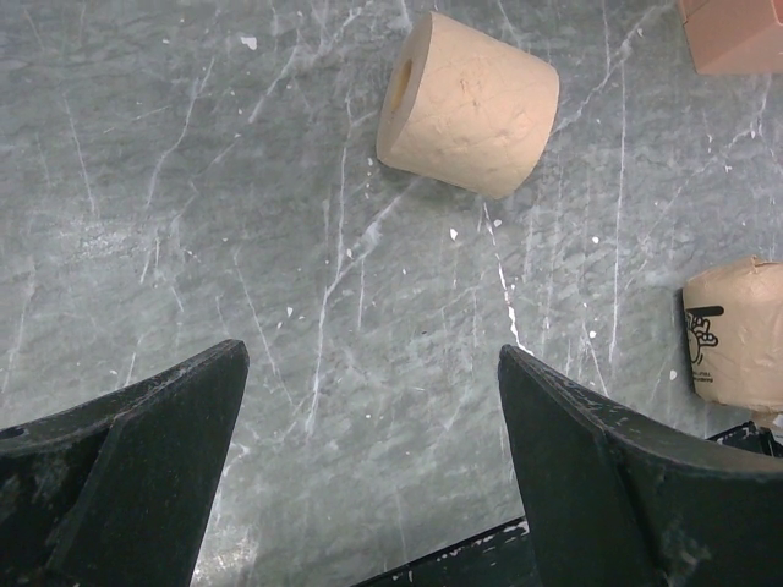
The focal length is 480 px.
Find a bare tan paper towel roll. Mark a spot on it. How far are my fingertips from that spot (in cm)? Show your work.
Where the fingertips would meet: at (394, 357), depth ≈ 14.9 cm
Bare tan paper towel roll: at (469, 110), depth ≈ 33.4 cm
Ahead = object depth - fingertip depth = 33.4 - 14.9 = 18.5 cm
Right of the fingertips ≈ 5.4 cm
Down from the fingertips ≈ -14.9 cm
Distance = √(ahead² + right² + down²) = √(18.5² + 5.4² + (-14.9)²) = 24.4 cm
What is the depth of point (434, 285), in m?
0.410
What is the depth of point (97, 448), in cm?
7.5
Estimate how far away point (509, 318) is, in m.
0.429
